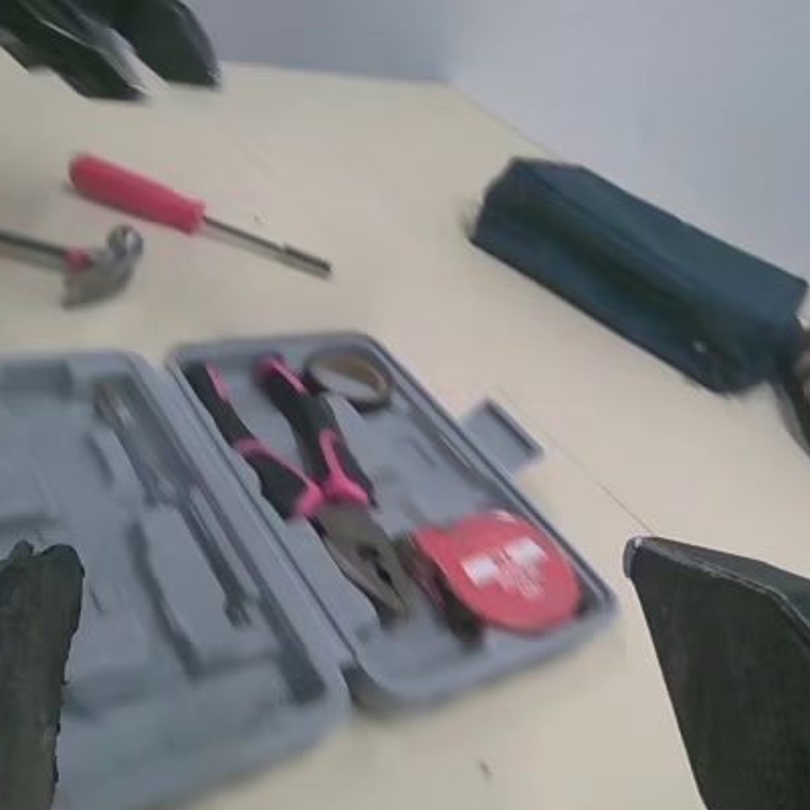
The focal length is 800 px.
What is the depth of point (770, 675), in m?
0.072
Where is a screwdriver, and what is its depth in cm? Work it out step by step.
Position in the image: (97, 178)
Edge pixels: (69, 168), (330, 266)
Size in pixels = √((330 − 69)² + (266 − 168)²) = 279 px
True size ≈ 17.1 cm
Distance = focal length × true size / size in pixels = 800 × 17.1 / 279 = 49.0 cm
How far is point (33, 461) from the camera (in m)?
0.283
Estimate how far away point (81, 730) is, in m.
0.224
